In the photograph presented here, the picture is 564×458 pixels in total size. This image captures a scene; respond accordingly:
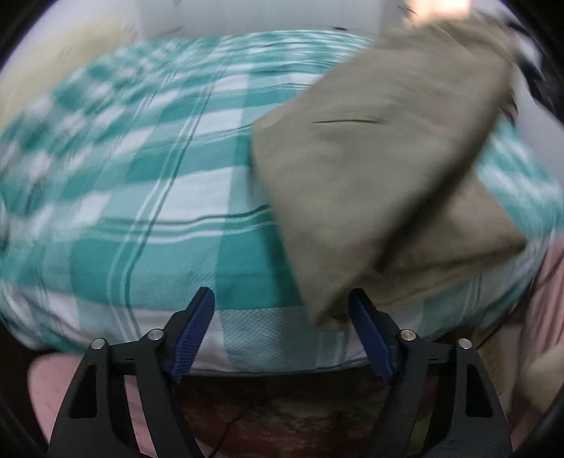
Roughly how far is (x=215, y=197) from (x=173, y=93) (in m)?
0.41

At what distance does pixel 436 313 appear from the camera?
6.05 inches

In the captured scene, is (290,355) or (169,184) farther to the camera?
(169,184)

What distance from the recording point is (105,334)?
5.34 inches

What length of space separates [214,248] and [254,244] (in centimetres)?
3.4

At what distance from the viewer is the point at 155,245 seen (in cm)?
18.4

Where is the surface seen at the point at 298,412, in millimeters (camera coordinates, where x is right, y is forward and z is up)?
(52, 441, -486)

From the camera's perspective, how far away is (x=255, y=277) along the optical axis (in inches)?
6.55

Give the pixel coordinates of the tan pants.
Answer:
(381,169)

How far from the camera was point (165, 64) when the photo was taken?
2.062 ft

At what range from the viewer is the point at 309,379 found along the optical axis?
491mm

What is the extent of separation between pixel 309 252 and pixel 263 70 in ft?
1.80

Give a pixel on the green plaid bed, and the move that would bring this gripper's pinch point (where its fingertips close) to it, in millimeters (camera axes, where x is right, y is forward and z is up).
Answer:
(141,197), offset (-167, 94, 78)

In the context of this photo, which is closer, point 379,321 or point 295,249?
point 379,321

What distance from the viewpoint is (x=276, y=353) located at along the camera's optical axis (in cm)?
15.0

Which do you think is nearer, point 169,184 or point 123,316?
point 123,316

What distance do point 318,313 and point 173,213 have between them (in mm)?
175

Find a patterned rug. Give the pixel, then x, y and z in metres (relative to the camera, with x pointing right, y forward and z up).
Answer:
(289, 419), at (0.027, 0.430, -0.507)

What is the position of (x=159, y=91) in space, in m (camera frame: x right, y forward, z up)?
(-0.321, 0.428, 0.379)

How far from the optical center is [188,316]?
8.3 centimetres
